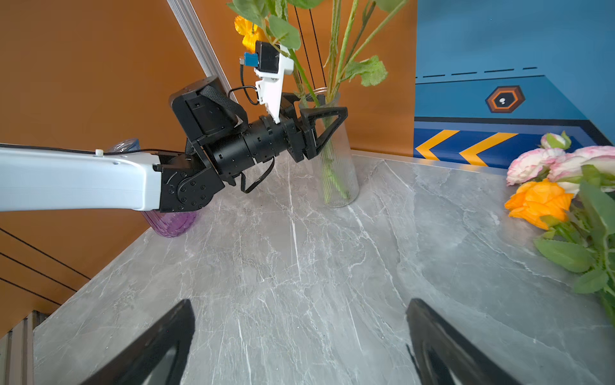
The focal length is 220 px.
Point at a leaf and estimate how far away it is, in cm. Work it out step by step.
Position in the image: (370, 68)
Edges: (362, 61), (369, 85)
Span in pixels = sqrt((369 - 362)^2 + (85 - 61)^2) = 25 px
True span ≈ 3.1 cm
Depth = focal length * true span / span in pixels = 220 * 3.1 / 25 = 27.3 cm
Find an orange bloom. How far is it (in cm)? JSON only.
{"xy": [539, 199], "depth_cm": 28.7}
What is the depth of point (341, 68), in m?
0.312
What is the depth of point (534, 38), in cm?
29.5
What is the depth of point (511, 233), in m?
0.311
